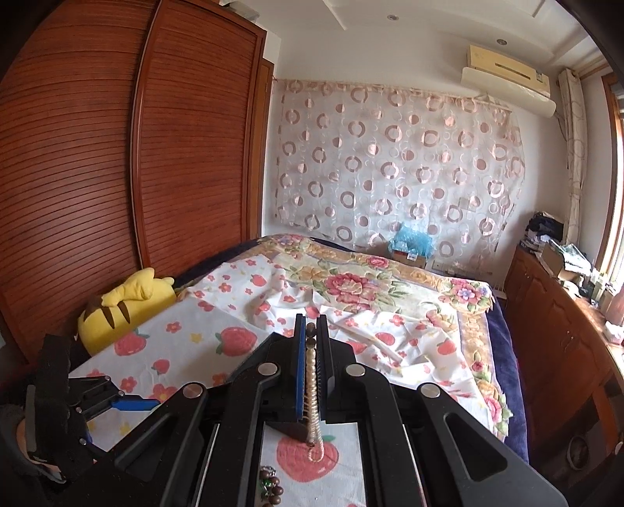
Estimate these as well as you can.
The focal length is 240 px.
Prompt: Estimate the camera's range to the surface at (x=367, y=287).
Response: 1.18 m, roughly.

Prompt: For this photo, is the surface at (x=472, y=255) or the surface at (x=245, y=353) closer to the camera?
Response: Looks like the surface at (x=245, y=353).

Prompt: Determine the distance from the surface at (x=472, y=255) to the surface at (x=260, y=210).
Response: Best guess: 2.08 m.

Prompt: What is the depth value of the surface at (x=434, y=201)?
Response: I'd estimate 1.78 m.

Prompt: closer to camera: the surface at (x=225, y=180) or the surface at (x=335, y=103)?
Response: The surface at (x=225, y=180), by the look of it.

Prompt: In this picture, how far from the camera is the surface at (x=260, y=210)?
Response: About 2.42 m.

Prompt: Please compute the straight-line distance between the surface at (x=225, y=180) and the surface at (x=245, y=353).
Response: About 1.04 m, straight-line.

